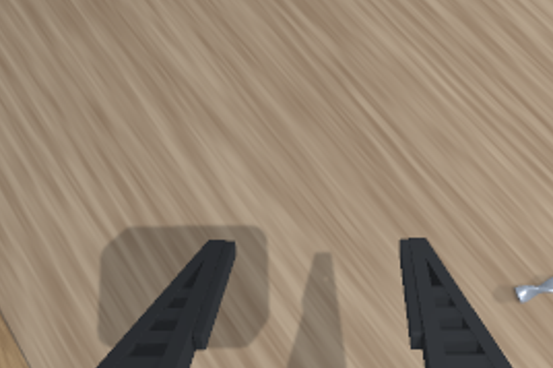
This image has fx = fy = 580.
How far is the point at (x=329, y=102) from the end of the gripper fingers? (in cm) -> The point at (x=329, y=102) is 16.6 centimetres away.
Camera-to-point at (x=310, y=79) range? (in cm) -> I'd estimate 30.9 centimetres.
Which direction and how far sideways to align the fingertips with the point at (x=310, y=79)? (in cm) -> Probably 1.4 centimetres to the left.
